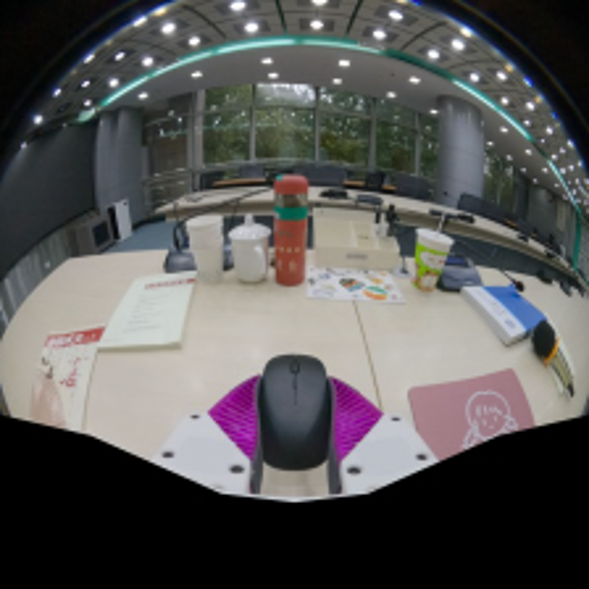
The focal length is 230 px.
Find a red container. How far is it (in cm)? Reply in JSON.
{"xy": [290, 193], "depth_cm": 39.8}
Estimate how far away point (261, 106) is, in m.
3.675
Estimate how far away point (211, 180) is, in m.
4.051
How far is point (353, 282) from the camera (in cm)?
50.9
